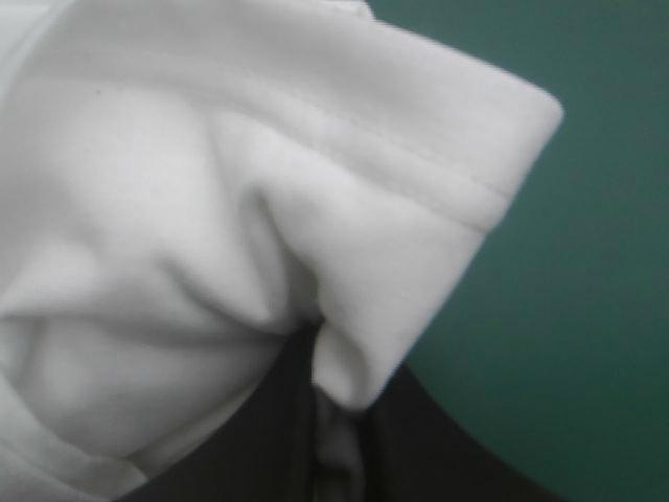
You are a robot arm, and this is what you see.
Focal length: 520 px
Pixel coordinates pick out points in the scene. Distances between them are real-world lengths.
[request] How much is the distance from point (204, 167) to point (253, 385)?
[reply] 4.9 centimeters
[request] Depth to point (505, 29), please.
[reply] 18.3 centimeters
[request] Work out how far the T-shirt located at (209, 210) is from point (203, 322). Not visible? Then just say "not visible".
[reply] 2.3 centimeters
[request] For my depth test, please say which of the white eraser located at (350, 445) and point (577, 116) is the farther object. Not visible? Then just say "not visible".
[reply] not visible
